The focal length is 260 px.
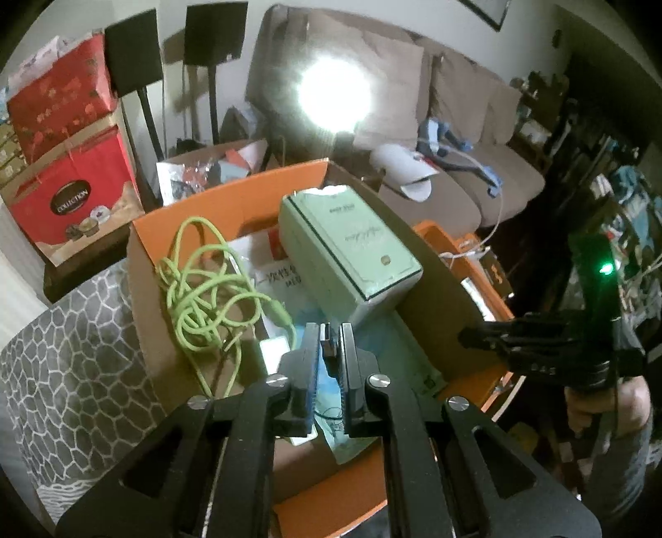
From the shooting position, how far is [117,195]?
43.2cm

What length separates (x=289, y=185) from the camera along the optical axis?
284 millimetres

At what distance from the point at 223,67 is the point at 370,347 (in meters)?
1.047

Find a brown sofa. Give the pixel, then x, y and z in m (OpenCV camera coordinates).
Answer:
(476, 124), at (0.859, -0.827, 1.137)

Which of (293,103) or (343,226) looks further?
(293,103)

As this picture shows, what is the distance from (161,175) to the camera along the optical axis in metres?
0.522

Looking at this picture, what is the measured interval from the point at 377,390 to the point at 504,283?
815mm

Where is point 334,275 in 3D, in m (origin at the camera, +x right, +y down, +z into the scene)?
(0.004, 0.006, 0.202)

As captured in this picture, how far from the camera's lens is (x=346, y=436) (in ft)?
0.620

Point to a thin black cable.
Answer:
[329, 344]

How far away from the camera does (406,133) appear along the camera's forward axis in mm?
909

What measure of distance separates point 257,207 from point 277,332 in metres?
0.141

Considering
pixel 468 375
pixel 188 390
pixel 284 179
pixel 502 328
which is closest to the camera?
pixel 188 390

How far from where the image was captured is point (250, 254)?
0.898 ft

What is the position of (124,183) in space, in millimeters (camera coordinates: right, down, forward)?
(-470, -193, 427)

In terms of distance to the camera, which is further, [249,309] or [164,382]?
[249,309]

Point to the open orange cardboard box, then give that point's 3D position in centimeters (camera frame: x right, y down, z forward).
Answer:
[232,195], at (-10.1, -7.5, 24.7)

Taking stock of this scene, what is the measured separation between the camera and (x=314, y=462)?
0.608 feet

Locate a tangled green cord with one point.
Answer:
(203, 286)

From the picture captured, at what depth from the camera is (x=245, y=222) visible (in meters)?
0.281

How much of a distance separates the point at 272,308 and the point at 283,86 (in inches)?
32.71

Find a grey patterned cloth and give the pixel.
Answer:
[70,360]
